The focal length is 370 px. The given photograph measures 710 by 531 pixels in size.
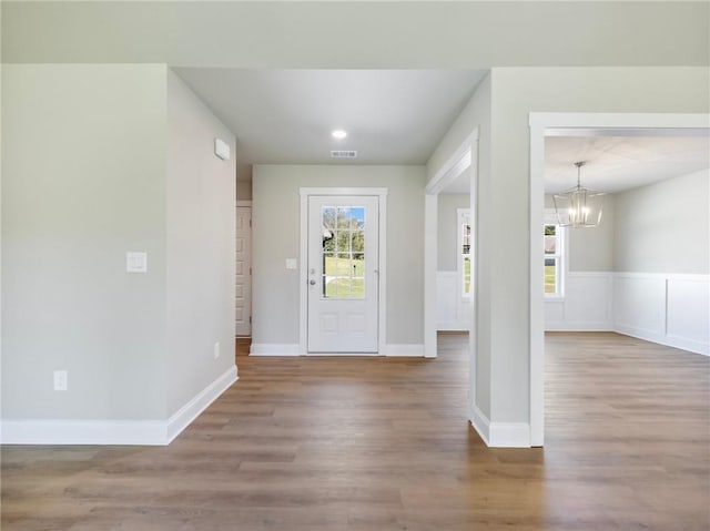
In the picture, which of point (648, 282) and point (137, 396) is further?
point (648, 282)

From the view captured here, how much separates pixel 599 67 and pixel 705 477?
2.48m

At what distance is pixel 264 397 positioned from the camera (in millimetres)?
3252

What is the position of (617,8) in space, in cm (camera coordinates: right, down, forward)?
(145, -142, 207)

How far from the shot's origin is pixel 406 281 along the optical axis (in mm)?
4832

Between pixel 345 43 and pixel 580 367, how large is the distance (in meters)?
4.18

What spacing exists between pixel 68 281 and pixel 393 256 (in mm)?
3379

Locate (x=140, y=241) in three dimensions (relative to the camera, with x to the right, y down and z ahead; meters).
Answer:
(-1.38, -0.16, 2.40)

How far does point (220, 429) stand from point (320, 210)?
292cm

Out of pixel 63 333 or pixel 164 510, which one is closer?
pixel 164 510

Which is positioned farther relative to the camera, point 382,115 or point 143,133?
point 382,115

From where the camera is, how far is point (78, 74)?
7.86 ft

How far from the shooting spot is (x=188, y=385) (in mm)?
2719

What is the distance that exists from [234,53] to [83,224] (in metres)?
1.45

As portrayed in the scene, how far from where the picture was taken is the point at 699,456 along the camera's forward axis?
2289 millimetres

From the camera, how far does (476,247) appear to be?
2.70 metres

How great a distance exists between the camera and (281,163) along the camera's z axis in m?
4.71

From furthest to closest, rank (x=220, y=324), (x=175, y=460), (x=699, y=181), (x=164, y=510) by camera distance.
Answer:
(x=699, y=181) → (x=220, y=324) → (x=175, y=460) → (x=164, y=510)

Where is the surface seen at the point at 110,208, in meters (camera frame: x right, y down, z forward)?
(-1.57, -0.36, 2.40)

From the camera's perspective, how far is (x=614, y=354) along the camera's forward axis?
4969 millimetres

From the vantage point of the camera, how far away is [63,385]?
2.39m

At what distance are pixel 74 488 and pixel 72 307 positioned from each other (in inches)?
41.7

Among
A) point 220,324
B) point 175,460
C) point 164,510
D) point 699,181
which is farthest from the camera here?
point 699,181
